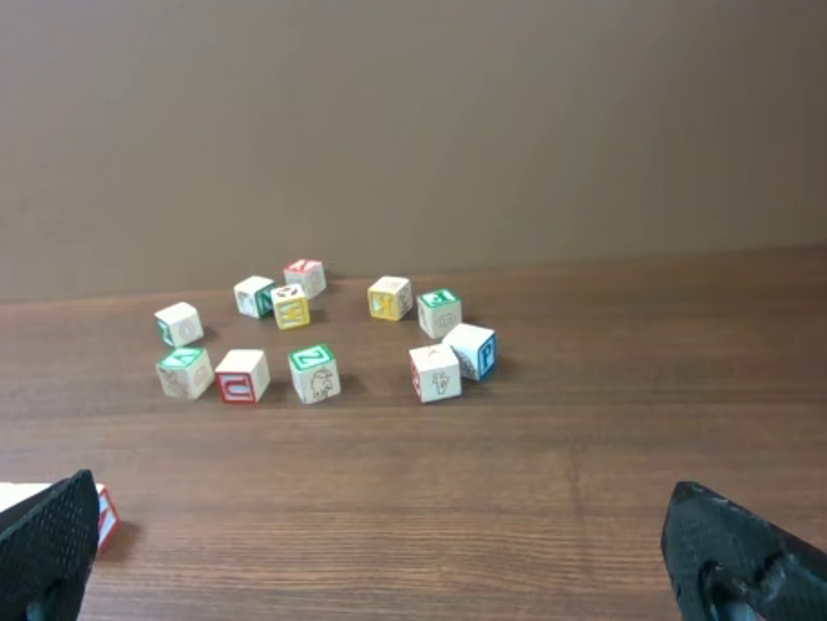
1. After the wrist spins the camera half a turn around its viewing axis, where would the green-and-white cube at x=312, y=359 be relative to the football cube at x=469, y=339: left or right?
(1) left (2) right
(2)
2. Would it be false to say the football cube at x=469, y=339 is to the right of the green-and-white cube at x=312, y=359 from the camera's view?
(1) yes (2) no
(2)
